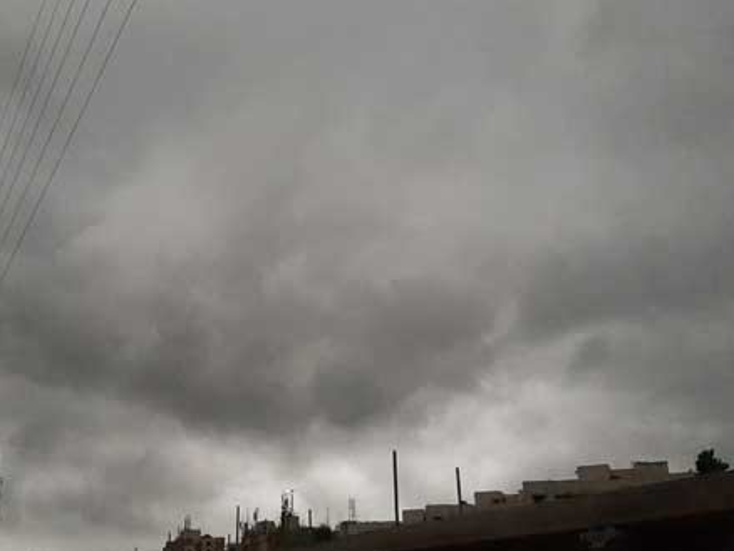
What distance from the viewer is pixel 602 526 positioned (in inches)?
1546

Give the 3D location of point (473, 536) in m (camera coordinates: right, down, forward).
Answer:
(5.39, 13.35, 47.07)

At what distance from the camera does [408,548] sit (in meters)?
53.0

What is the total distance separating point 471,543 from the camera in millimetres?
48111

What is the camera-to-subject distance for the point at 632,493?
37.3 meters

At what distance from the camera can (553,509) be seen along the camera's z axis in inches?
1648

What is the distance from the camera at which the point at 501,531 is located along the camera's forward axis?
4509 centimetres

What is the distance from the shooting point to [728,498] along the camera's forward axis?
33.1 meters

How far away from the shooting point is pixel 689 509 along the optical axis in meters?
34.6

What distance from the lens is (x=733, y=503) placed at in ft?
108
